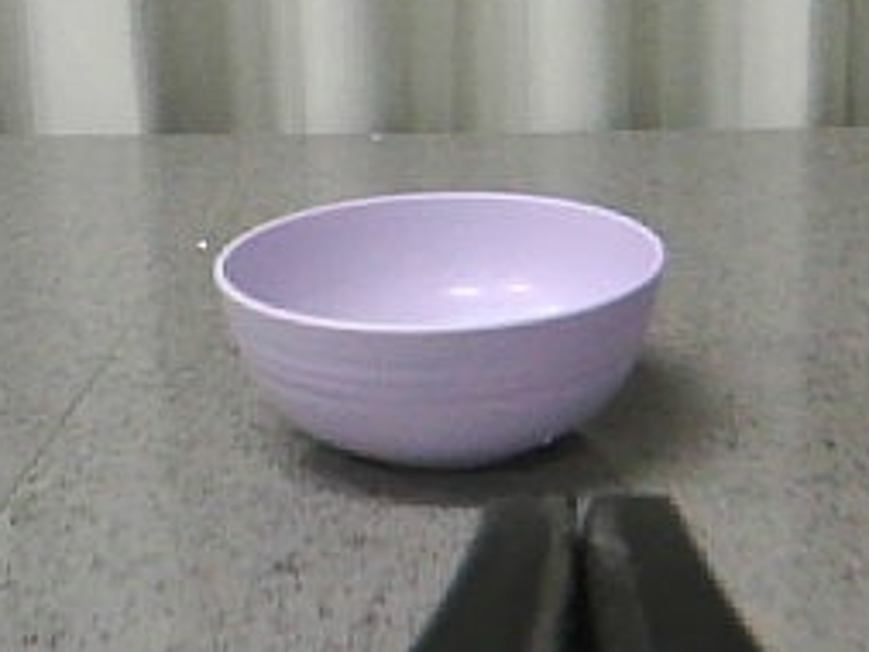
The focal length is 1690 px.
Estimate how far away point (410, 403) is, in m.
0.449
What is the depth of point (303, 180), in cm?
81.1
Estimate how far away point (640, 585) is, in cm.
10.1
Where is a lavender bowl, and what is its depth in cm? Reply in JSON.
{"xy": [400, 276], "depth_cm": 55.6}
